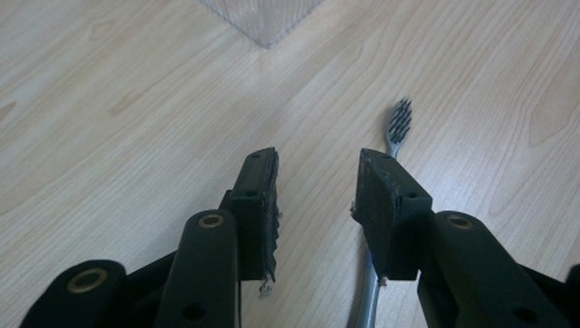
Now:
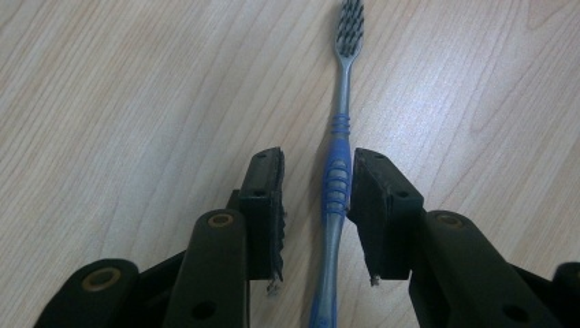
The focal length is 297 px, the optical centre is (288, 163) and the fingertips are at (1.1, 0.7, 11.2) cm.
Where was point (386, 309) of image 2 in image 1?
out of view
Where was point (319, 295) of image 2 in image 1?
out of view
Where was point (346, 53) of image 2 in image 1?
[395, 140]
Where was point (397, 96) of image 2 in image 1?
[430, 177]
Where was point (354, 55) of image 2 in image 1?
[401, 142]
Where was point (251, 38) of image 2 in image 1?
[324, 120]
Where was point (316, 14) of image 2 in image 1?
[374, 111]
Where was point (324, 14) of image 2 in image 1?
[380, 112]
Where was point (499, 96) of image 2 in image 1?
[511, 190]
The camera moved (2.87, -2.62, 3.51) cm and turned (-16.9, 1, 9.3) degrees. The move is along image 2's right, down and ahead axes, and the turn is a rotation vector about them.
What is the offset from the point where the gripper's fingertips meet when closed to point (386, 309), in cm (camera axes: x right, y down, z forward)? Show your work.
Match in image 1: out of view, so can't triangulate
Depth ≈ 13.9 cm
Right of the camera = (x - centre x) · depth / focal length = (386 - 288) · 13.9 / 297 = 4.6 cm
Down from the camera = (y - centre y) · depth / focal length = (309 - 163) · 13.9 / 297 = 6.8 cm
Offset = (right, down, depth) - fingertips = (4.6, 6.8, 13.9) - (1.1, 0.7, 11.2) = (3.5, 6.1, 2.7) cm
Between the fingers? no
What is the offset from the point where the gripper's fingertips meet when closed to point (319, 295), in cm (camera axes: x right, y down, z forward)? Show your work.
Match in image 1: out of view, so can't triangulate
Depth ≈ 13.3 cm
Right of the camera = (x - centre x) · depth / focal length = (319 - 288) · 13.3 / 297 = 1.4 cm
Down from the camera = (y - centre y) · depth / focal length = (295 - 163) · 13.3 / 297 = 5.9 cm
Offset = (right, down, depth) - fingertips = (1.4, 5.9, 13.3) - (1.1, 0.7, 11.2) = (0.3, 5.2, 2.1) cm
Between the fingers? no
